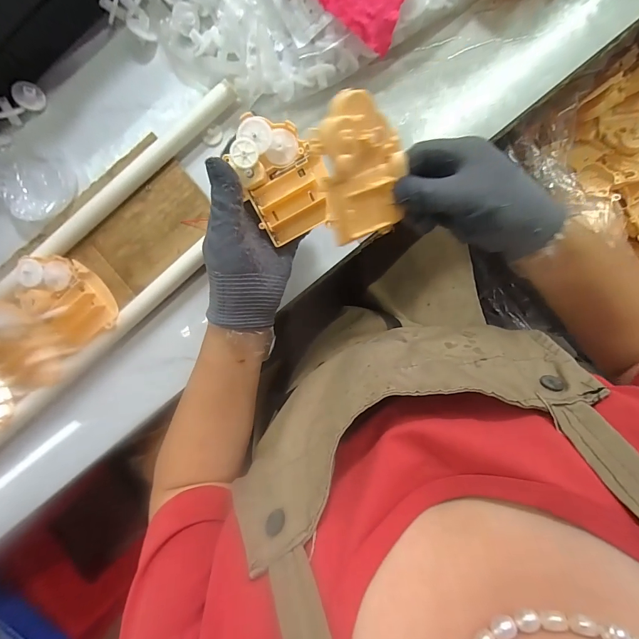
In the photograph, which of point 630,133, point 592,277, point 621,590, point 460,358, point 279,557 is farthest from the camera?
point 630,133

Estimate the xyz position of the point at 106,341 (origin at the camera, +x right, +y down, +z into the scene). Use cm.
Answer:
(-21.3, 2.2, 35.1)

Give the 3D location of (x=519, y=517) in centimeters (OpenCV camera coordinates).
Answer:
(10.0, 9.9, 17.5)

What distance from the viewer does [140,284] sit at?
0.372 m

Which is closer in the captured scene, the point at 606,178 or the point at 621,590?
the point at 621,590

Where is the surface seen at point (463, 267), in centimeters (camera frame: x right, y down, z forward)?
(20.2, -7.3, 48.8)

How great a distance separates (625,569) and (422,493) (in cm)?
8.5

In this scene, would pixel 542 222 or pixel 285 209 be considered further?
pixel 285 209

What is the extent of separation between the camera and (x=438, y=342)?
26.7cm

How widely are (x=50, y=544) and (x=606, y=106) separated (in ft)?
4.010

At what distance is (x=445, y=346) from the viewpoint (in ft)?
0.844

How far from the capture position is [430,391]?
0.191 m

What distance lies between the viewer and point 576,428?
0.188 meters

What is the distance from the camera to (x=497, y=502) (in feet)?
0.601

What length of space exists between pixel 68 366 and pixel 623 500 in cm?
43.9

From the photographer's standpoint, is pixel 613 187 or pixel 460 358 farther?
pixel 613 187

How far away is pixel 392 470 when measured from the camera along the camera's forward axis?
7.70 inches

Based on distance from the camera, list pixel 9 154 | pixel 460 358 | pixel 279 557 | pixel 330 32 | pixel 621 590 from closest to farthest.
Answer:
pixel 621 590 → pixel 279 557 → pixel 460 358 → pixel 330 32 → pixel 9 154

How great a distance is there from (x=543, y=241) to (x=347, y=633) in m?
0.270

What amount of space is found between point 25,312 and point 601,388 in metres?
0.477

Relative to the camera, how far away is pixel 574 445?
18.4cm

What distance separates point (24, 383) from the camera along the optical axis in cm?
35.8
